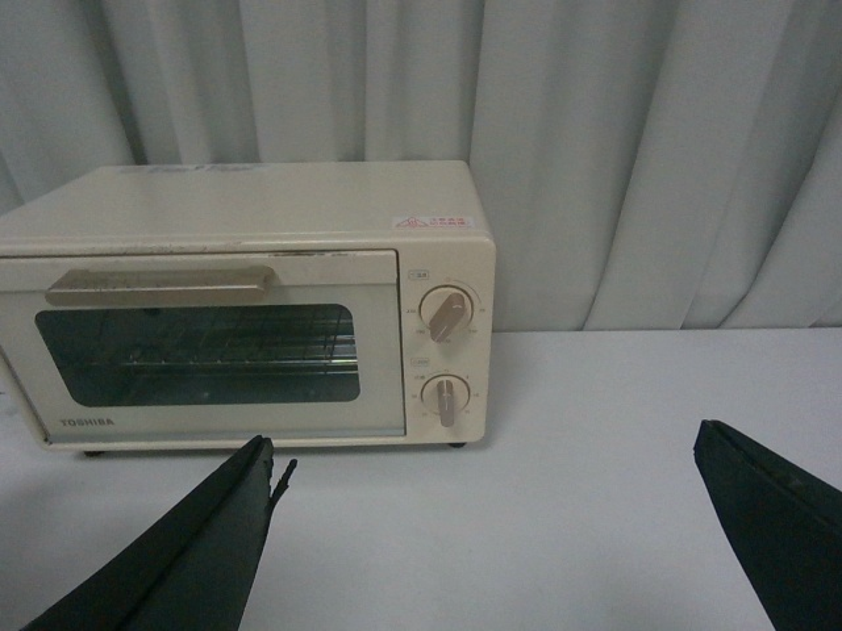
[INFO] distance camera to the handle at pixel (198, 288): 12 inches.
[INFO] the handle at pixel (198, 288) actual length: 5 inches.
